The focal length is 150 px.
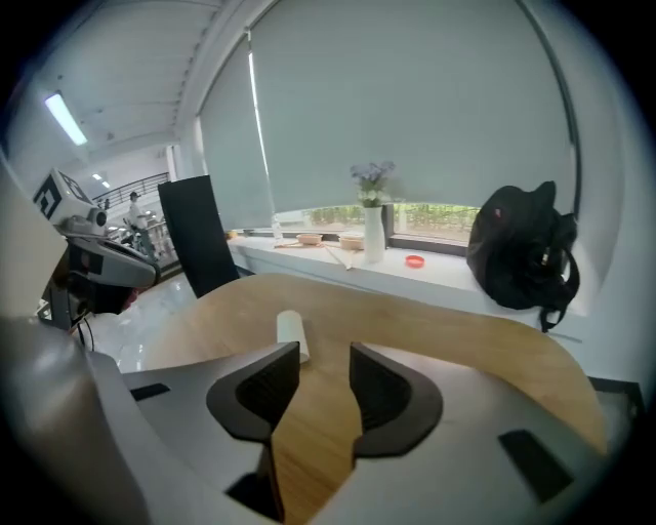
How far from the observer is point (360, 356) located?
86 millimetres

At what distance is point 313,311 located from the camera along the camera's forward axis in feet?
1.12

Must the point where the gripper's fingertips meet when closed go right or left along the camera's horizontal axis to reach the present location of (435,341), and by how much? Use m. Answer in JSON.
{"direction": "right", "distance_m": 0.192}

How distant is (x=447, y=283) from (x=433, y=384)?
0.55 metres

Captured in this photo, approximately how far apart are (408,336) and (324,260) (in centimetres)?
57.0

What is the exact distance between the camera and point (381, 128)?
0.52 metres

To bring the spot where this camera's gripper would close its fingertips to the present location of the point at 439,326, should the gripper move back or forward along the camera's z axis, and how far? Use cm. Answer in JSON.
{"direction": "forward", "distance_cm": 13.1}

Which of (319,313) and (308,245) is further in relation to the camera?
(308,245)

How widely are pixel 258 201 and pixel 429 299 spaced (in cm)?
144.7

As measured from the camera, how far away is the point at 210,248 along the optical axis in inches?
40.33

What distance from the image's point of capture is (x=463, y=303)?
15.97 inches

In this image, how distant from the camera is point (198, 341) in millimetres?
273

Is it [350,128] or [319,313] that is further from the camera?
[350,128]

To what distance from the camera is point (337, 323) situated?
0.30 m

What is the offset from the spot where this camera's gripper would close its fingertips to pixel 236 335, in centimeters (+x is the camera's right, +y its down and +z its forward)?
(-18.3, 9.7, 18.4)

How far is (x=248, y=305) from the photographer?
39.4cm

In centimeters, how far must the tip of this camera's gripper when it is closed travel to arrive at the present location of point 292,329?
17.4

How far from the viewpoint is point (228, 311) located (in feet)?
1.23

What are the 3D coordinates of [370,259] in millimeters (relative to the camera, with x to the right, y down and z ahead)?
(207, -27, 685)

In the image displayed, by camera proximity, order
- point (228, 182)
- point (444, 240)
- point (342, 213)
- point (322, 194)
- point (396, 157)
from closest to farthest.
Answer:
point (396, 157) < point (444, 240) < point (322, 194) < point (342, 213) < point (228, 182)

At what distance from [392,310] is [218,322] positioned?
410 mm

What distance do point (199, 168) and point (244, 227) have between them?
63.13 inches

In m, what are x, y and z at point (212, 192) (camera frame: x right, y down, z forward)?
(-0.846, -0.558, 0.958)

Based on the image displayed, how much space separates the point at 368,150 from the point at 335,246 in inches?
21.51

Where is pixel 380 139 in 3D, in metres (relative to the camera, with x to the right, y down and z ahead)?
(0.247, -0.555, 0.550)

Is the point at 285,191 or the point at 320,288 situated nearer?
the point at 320,288

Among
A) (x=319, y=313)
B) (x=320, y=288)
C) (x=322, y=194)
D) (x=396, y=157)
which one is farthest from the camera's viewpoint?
(x=322, y=194)
